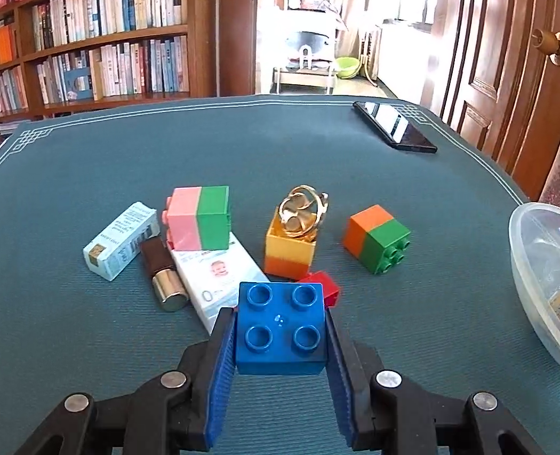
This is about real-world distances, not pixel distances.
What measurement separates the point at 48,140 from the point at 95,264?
33.6 cm

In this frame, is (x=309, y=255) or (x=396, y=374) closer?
(x=396, y=374)

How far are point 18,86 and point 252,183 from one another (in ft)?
4.748

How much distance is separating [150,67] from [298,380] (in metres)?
1.173

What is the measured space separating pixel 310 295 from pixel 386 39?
14.497 ft

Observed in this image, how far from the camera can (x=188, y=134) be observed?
16.06 inches

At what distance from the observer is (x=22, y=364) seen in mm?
158

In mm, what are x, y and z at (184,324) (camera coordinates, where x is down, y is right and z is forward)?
(63, -62, 201)

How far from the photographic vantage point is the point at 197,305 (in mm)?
192

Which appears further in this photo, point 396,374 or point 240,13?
point 240,13

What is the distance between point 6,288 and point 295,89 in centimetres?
336.1

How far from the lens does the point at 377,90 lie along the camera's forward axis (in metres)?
3.627

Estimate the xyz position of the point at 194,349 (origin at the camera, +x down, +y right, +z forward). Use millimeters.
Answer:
(37, -26, 93)

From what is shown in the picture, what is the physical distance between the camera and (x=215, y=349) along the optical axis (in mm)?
91

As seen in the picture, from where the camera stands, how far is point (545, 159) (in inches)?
19.49

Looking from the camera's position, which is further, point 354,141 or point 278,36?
point 278,36

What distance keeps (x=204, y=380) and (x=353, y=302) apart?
163mm

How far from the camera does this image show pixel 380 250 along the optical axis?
22.8 centimetres

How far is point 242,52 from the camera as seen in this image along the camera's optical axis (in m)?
1.120

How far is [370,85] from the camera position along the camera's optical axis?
146.80 inches

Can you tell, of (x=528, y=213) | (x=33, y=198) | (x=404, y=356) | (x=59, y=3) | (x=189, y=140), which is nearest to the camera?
(x=404, y=356)

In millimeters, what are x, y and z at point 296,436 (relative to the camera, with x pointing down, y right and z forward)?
(112, 9, 152)

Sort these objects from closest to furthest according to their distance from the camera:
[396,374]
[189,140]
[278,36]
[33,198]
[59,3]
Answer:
[396,374] < [33,198] < [189,140] < [59,3] < [278,36]
